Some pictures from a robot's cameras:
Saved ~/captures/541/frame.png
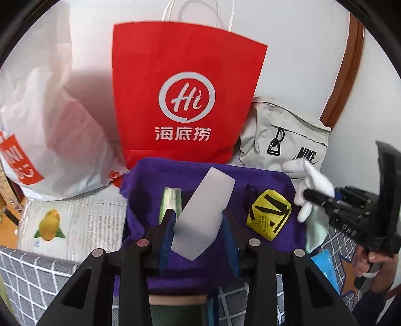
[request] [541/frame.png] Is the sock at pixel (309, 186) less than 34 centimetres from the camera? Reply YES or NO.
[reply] YES
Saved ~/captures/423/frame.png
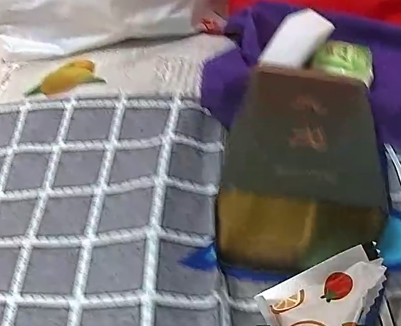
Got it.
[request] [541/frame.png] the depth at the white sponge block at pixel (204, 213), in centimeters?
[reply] About 12.3 centimetres
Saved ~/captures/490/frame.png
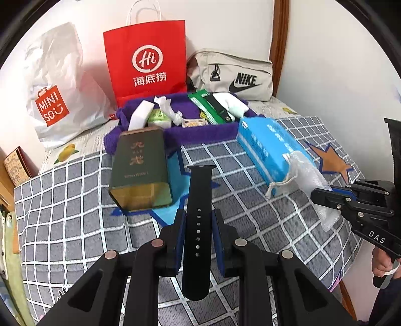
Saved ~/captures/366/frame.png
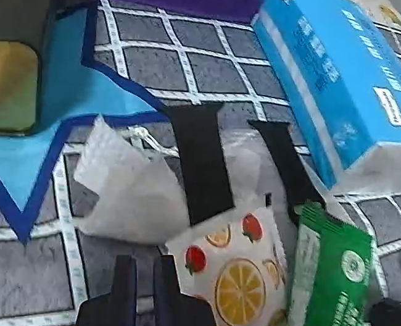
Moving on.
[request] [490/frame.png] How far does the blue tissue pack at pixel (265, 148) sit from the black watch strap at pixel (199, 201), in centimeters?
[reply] About 16.2 centimetres
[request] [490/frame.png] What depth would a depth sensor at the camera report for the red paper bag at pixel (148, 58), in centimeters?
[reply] About 31.8 centimetres
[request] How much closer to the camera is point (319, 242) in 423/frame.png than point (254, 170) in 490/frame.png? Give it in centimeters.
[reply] 9.4 centimetres
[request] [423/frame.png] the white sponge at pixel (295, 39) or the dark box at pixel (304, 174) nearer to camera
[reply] The dark box
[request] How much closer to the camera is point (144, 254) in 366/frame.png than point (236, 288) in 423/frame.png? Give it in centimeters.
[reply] 3.7 centimetres
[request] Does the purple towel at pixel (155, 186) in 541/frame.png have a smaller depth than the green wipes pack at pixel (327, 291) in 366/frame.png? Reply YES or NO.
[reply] NO
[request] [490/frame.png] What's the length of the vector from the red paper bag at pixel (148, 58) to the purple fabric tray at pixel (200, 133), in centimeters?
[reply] About 28.0 centimetres
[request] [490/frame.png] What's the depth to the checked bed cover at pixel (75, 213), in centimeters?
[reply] About 19.3 centimetres
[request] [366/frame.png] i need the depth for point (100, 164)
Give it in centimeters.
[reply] About 16.0 centimetres
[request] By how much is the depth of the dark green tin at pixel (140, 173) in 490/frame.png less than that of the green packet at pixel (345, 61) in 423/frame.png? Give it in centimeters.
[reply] 14.8 centimetres
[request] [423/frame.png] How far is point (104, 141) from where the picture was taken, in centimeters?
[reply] About 27.7 centimetres
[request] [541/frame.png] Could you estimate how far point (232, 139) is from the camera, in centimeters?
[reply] About 29.2 centimetres
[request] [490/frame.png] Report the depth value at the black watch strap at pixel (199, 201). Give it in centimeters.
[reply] About 13.2 centimetres
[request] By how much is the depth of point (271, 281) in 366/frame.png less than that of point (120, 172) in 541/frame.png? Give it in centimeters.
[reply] 12.4 centimetres
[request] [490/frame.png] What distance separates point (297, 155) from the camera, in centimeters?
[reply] About 15.7 centimetres
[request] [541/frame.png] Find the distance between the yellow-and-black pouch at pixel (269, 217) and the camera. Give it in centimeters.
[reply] About 25.5 centimetres
